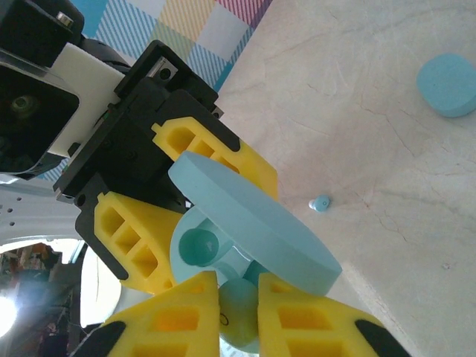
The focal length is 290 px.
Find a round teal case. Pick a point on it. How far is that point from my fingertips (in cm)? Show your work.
Where the fingertips would meet: pixel (239, 289), depth ≈ 9.3 cm
Round teal case: pixel (448, 74), depth ≈ 25.8 cm
Ahead = object depth − fingertip depth = 25.8 − 9.3 = 16.5 cm
Right of the fingertips ≈ 19.0 cm
Down from the fingertips ≈ -12.8 cm
Straight-line distance = √(ahead² + right² + down²) = √(16.5² + 19.0² + (-12.8)²) = 28.2 cm
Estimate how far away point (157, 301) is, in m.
0.072
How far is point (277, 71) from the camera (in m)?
0.493
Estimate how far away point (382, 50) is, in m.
0.345
